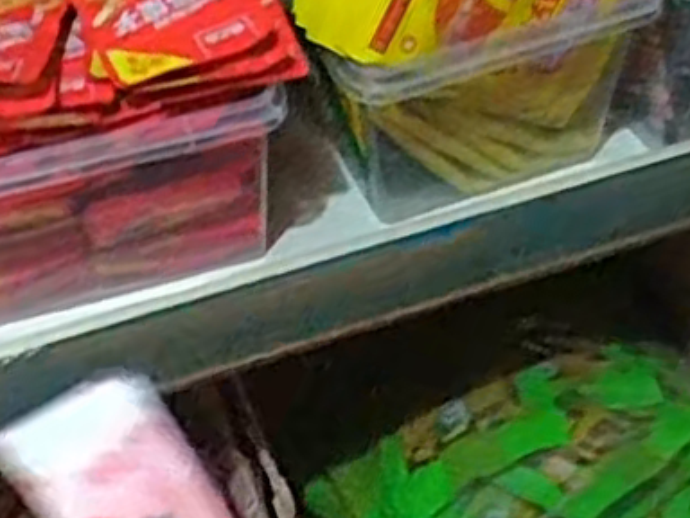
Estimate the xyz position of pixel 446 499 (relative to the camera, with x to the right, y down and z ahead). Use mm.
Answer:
(59, 140, 650)

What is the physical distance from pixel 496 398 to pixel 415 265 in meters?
0.164

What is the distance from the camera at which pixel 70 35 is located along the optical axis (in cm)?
49.0

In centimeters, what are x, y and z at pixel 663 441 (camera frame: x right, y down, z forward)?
(18.3, 10.5, 64.7)

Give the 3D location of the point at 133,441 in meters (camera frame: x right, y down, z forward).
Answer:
(-0.072, 0.062, 0.373)

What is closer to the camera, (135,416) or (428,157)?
(135,416)

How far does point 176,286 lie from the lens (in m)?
0.519

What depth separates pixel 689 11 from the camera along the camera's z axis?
0.510 m

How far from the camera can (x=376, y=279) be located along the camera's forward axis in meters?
0.535

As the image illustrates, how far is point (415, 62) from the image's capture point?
477 mm

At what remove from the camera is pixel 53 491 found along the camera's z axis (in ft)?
1.197

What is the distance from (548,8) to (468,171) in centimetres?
9.7

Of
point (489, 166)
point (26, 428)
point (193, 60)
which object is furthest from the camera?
point (489, 166)

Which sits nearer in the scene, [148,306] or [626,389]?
[148,306]

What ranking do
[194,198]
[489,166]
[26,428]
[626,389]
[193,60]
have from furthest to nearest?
[626,389] → [489,166] → [194,198] → [193,60] → [26,428]

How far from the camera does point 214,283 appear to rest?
0.517 meters

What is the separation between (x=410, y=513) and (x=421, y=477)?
0.022 meters

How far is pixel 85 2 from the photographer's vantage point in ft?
1.614

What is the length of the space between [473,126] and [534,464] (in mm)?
205

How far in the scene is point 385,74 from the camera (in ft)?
1.560

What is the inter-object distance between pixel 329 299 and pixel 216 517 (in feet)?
0.559

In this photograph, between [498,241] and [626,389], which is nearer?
[498,241]

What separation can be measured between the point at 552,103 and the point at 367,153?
0.090 metres
